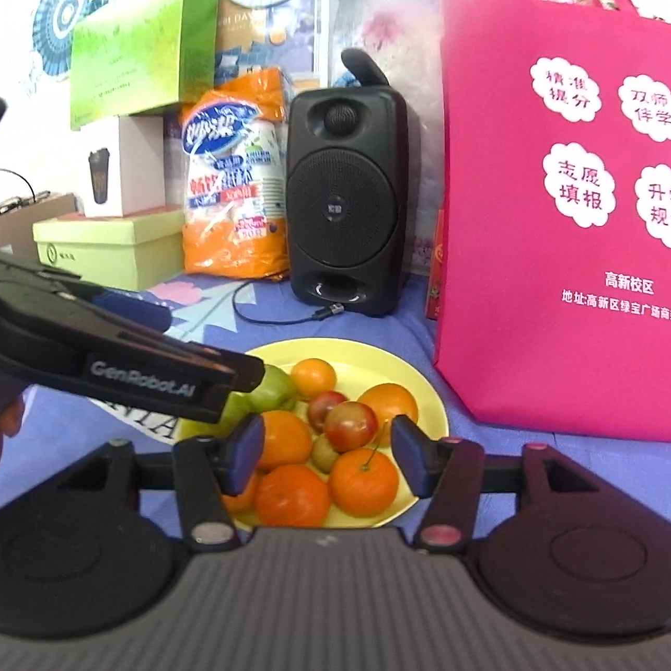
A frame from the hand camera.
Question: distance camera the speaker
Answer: roughly 0.336 metres

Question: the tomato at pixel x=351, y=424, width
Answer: roughly 0.031 metres

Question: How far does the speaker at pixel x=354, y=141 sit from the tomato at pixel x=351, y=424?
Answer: roughly 0.258 metres

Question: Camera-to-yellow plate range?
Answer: roughly 0.322 metres

